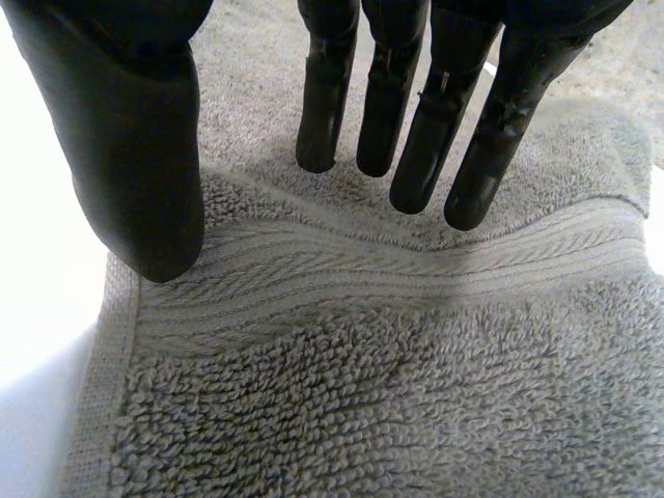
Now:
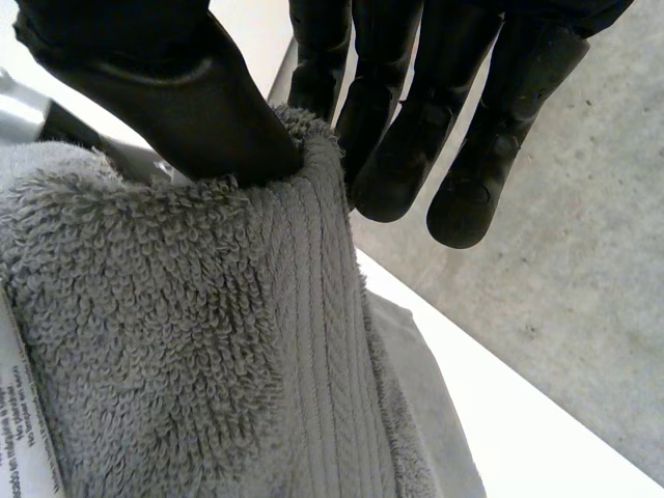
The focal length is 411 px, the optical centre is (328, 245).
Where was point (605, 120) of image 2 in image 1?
out of view
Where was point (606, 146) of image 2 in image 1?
out of view
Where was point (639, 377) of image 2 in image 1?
out of view
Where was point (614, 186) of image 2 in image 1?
out of view
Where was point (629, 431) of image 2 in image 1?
out of view
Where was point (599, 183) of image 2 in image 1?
out of view
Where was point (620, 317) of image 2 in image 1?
out of view
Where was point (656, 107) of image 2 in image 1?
out of view
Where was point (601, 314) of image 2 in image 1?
out of view
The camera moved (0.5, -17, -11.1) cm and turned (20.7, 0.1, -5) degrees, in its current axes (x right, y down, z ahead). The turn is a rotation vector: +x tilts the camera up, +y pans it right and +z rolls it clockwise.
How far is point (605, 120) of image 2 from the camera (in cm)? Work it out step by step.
Same point in image 1: out of view, so can't triangulate
Estimated depth ≈ 61.4 cm
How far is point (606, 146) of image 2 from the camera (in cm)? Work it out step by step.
Same point in image 1: out of view, so can't triangulate
Estimated depth ≈ 61.4 cm
